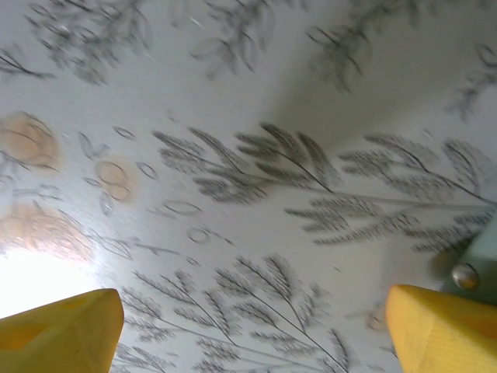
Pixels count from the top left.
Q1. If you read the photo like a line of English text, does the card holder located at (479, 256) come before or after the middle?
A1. after

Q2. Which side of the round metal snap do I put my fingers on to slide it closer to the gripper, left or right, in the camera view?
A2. right

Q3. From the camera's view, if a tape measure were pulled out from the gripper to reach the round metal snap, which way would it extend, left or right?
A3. right

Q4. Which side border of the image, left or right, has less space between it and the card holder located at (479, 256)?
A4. right

